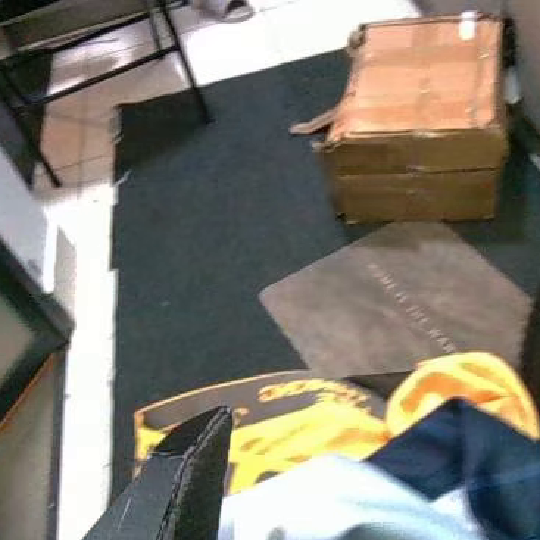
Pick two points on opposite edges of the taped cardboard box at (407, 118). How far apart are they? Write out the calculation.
Physical size ≈ 26.4 cm
Edges: (333, 121), (504, 115)
Size in pixels = √((504 - 333)² + (121 - 115)²) = 171 px
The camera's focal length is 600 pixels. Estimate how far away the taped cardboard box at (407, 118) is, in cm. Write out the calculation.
Distance from the camera = focal length · physical size / size in pixels = 600 · 26.4 / 171 = 92.6 cm
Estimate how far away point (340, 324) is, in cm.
93.3
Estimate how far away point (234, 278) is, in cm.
103.0
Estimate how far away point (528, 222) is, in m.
0.986
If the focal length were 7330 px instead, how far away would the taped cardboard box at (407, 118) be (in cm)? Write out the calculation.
Distance from the camera = focal length · physical size / size in pixels = 7330 · 26.4 / 171 = 1131.6 cm
